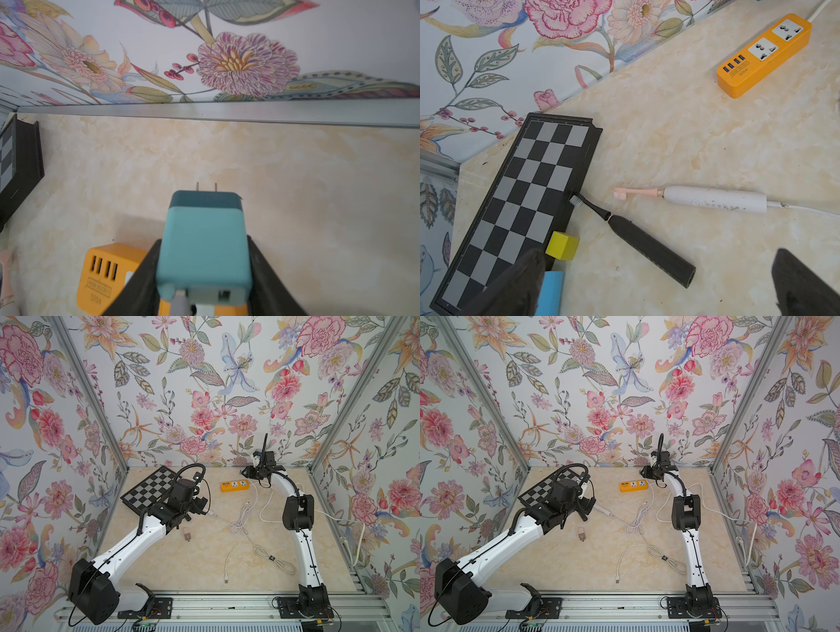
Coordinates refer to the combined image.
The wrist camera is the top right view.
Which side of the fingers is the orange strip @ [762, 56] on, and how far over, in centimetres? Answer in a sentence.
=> Compared with the fingertips, the orange strip @ [762, 56] sits off to the side by 16.4 cm to the right.
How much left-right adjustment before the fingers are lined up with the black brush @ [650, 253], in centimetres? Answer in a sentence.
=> The off-center distance of the black brush @ [650, 253] from the gripper centerline is 1.1 cm to the left.
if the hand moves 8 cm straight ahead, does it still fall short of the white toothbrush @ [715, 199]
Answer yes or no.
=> Yes
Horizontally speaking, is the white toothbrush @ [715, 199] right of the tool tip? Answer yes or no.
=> Yes
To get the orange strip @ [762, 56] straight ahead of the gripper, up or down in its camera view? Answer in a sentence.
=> To face the orange strip @ [762, 56] head-on, the arm should shift in its camera frame up.
